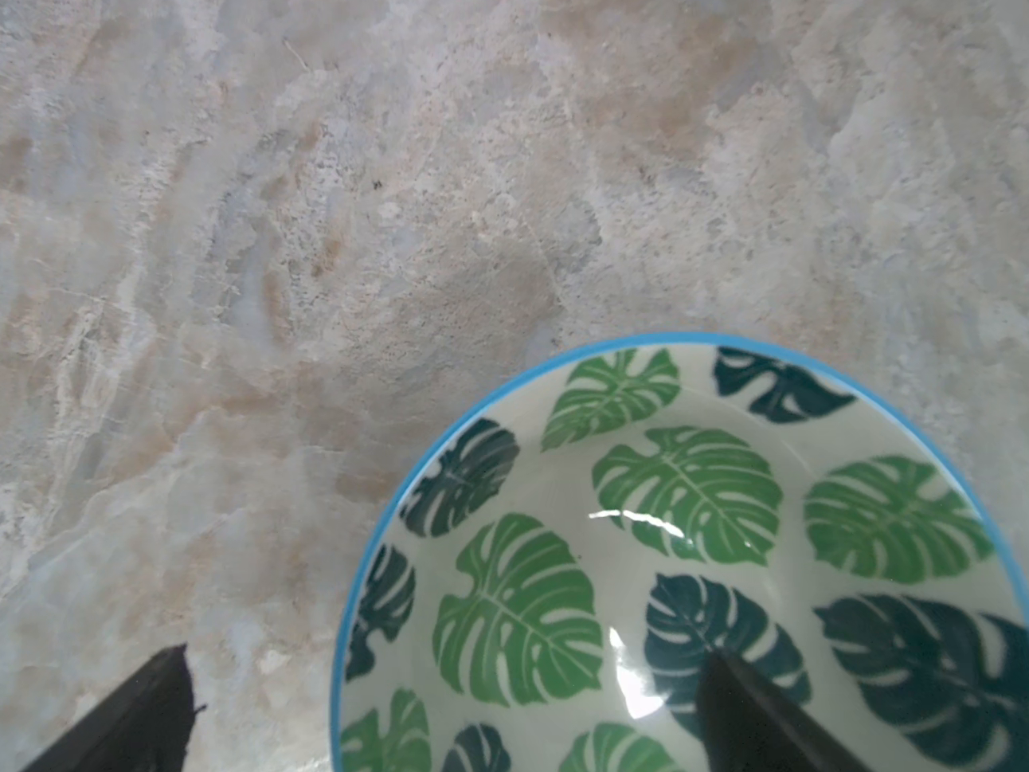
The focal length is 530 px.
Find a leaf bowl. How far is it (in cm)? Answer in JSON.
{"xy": [699, 524], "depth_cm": 13.6}
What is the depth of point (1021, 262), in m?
0.150
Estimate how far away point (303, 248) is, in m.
0.156
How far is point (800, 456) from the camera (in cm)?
10.8
